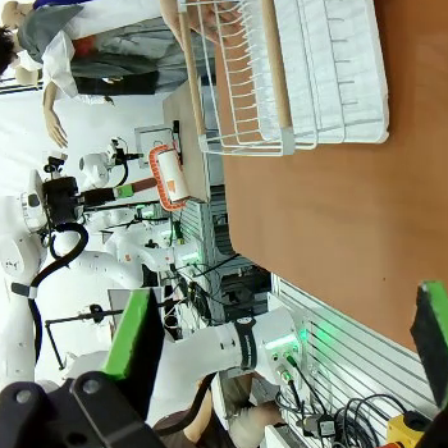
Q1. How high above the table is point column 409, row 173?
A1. About 0.0 cm.

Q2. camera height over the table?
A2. About 33.7 cm.

